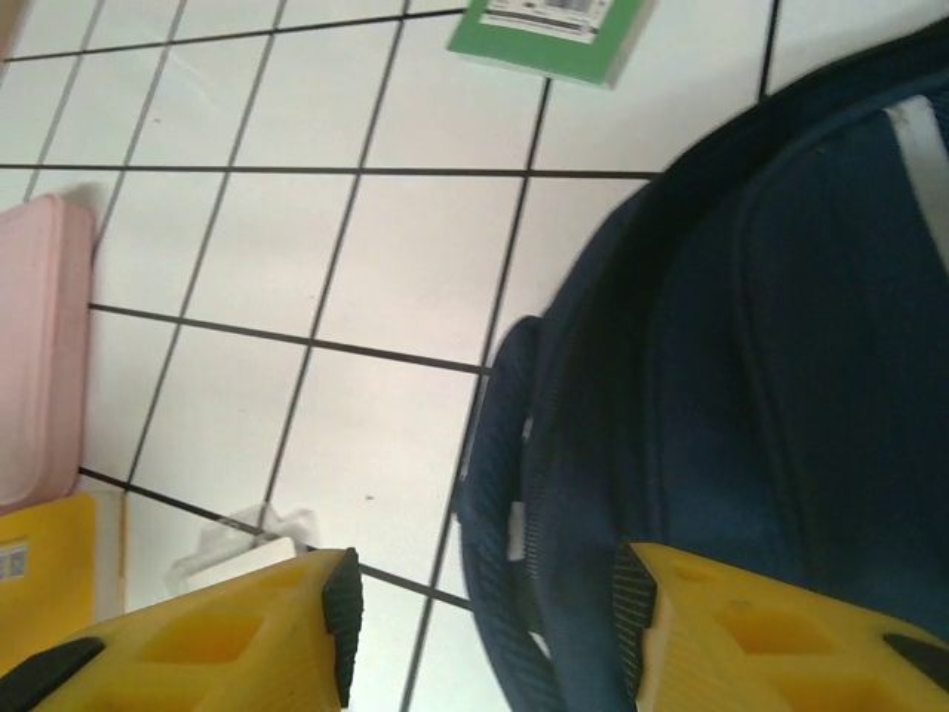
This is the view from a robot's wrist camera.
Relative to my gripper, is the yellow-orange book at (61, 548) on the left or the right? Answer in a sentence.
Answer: The yellow-orange book at (61, 548) lies to the gripper's left.
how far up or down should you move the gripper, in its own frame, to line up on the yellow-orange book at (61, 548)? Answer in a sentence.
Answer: The TCP, moving up or down in the gripper's frame to center on the yellow-orange book at (61, 548), needs to go 16.1 cm down.
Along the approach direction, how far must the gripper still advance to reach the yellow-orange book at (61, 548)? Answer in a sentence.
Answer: The forward distance from the fingertips along the approach axis to the yellow-orange book at (61, 548) is 17.0 cm.
